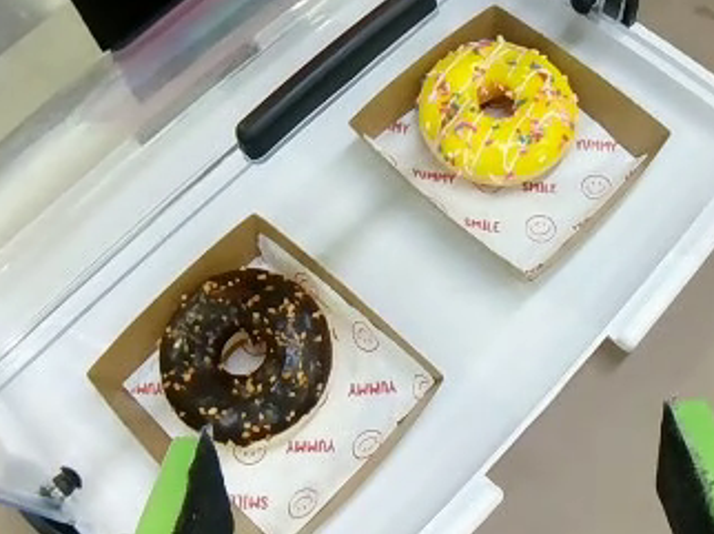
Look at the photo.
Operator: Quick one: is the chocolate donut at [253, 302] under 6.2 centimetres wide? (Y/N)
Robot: N
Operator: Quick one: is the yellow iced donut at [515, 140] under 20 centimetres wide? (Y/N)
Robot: Y
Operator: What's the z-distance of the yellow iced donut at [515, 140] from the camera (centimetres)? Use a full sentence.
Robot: The yellow iced donut at [515, 140] lies at roughly 45.2 centimetres from the camera.
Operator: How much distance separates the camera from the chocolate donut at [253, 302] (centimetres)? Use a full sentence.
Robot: The z-distance from the camera to the chocolate donut at [253, 302] is 40.9 centimetres.
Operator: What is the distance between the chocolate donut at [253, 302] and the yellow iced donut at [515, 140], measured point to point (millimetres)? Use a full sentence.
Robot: The estimated distance from the yellow iced donut at [515, 140] to the chocolate donut at [253, 302] is 171 millimetres.
